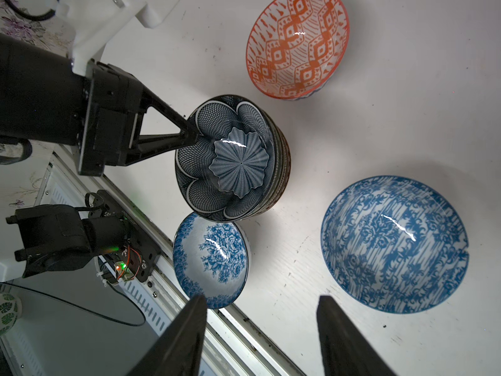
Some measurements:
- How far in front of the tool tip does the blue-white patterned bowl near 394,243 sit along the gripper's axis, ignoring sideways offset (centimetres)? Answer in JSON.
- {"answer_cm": 12.0}
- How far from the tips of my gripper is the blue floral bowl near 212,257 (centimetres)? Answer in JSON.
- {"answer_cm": 23.8}
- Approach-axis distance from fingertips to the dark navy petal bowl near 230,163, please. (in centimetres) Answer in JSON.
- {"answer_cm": 17.1}
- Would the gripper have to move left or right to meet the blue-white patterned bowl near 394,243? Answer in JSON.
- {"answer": "right"}
